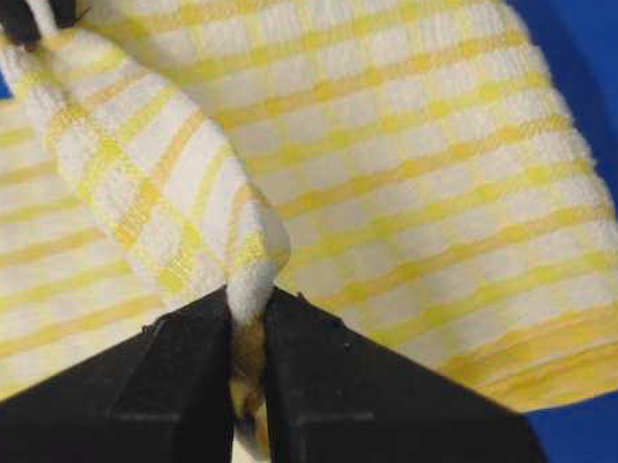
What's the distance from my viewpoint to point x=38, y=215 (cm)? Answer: about 26.0 centimeters
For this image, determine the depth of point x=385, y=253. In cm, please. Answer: about 24.1 centimeters
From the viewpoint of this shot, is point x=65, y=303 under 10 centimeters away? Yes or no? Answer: no
